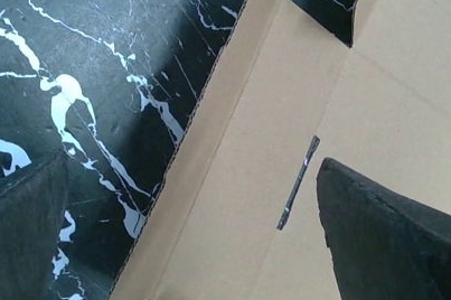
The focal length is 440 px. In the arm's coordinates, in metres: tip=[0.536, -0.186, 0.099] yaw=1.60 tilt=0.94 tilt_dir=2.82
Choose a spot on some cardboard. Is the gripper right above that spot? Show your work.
Cardboard: pixel (441, 103)
Spot straight below the gripper: (127, 149)
Error right in the image ~ 0.228 m
Error up in the image ~ 0.024 m
Image right, in the arm's axes = (cos(yaw), sin(yaw)) = (cos(1.60), sin(1.60)) = (-0.029, 1.000)
Image up, in the arm's axes = (-sin(yaw), cos(yaw)) = (-1.000, -0.029)
Move = error right * image right + error up * image up = 0.228 * (-0.029, 1.000) + 0.024 * (-1.000, -0.029) = (-0.031, 0.227) m
Target = tip + move = (0.536, -0.186) + (-0.031, 0.227) = (0.505, 0.041) m
Length of the move = sqrt((-0.031)**2 + 0.227**2) = 0.229 m
Lined up (within 0.02 m)? 0.229 >= 0.02, so no
